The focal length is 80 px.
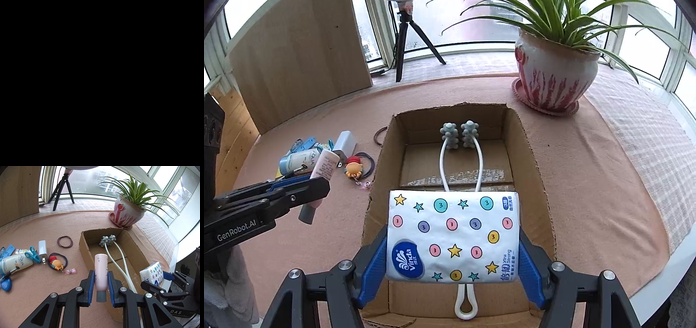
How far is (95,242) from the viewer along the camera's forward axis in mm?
288

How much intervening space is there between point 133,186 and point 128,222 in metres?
0.18

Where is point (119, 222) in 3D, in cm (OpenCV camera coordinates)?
(10.0, -12.6, 40.8)

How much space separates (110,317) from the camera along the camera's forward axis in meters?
0.16

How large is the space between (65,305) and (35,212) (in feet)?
1.43

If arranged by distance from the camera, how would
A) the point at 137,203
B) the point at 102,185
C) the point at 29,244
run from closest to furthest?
the point at 29,244 < the point at 137,203 < the point at 102,185

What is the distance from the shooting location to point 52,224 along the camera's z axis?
290 millimetres

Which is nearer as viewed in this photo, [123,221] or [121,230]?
[121,230]

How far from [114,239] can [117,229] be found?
4.3 centimetres

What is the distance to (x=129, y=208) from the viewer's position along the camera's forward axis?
32.1 cm

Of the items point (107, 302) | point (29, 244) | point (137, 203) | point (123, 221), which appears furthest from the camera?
point (123, 221)

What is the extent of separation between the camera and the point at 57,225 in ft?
0.97

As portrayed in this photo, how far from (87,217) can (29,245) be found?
0.28 meters

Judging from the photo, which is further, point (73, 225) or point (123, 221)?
point (123, 221)

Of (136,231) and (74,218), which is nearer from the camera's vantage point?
(74,218)

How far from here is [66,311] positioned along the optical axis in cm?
4.6

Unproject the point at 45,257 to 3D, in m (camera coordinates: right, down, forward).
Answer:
(-0.145, 0.025, 0.188)

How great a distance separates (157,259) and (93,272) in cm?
42.1

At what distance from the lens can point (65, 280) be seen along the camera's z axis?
192 millimetres

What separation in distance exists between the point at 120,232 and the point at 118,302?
277 millimetres

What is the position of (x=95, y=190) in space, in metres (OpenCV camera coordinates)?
(-0.035, -0.442, 0.552)

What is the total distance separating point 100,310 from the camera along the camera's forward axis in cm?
16.9

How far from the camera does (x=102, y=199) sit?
0.61 m
